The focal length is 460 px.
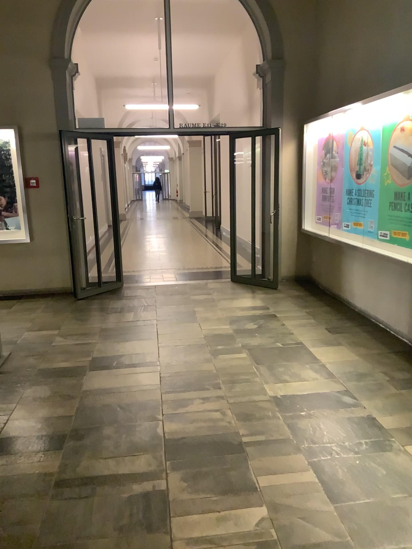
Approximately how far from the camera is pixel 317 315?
4.96 m

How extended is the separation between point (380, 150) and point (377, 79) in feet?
2.18

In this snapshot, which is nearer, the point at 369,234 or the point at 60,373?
the point at 60,373

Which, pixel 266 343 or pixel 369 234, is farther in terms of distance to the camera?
pixel 369 234

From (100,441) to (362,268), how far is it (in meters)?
3.28

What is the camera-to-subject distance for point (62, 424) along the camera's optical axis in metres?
2.89

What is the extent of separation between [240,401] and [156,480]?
0.96 m

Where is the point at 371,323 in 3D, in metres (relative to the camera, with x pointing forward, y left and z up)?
(4.63, -1.69, -0.56)

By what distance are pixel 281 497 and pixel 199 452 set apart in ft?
1.78

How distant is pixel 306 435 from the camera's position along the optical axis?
2.71 m

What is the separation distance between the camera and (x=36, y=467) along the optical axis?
2467 mm

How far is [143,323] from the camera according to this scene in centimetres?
488

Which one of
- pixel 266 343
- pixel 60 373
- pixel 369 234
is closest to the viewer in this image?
pixel 60 373

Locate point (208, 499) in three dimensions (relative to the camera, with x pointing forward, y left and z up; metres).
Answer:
(2.19, -0.01, -1.11)

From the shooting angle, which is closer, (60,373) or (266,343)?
(60,373)

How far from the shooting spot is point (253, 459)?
2.50 metres

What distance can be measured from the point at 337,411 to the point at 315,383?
42 centimetres

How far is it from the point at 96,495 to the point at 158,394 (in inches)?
42.1

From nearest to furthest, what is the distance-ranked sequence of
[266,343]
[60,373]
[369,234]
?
[60,373], [266,343], [369,234]

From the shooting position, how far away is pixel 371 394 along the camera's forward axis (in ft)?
10.4

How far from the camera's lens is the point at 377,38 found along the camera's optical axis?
169 inches

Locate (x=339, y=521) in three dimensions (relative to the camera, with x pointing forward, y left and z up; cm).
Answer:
(204, -60, -113)

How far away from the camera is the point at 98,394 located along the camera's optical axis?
10.8ft
